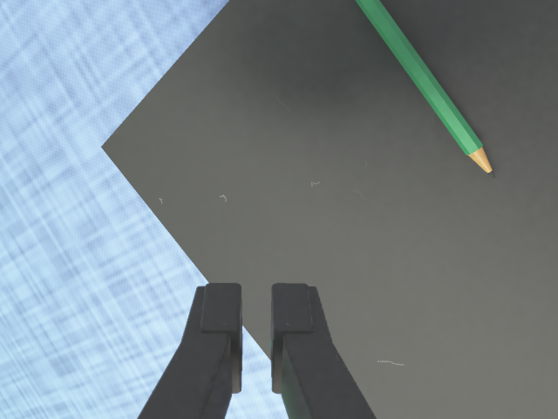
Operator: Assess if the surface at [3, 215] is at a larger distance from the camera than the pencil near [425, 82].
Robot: yes
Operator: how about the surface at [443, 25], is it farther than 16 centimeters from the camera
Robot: yes
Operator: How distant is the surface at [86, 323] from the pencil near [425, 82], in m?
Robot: approx. 0.248 meters
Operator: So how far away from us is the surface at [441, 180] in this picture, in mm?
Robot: approx. 215 millimeters
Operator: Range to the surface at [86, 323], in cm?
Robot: approx. 31.6 centimeters
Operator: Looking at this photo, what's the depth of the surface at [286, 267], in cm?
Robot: approx. 25.3 centimeters
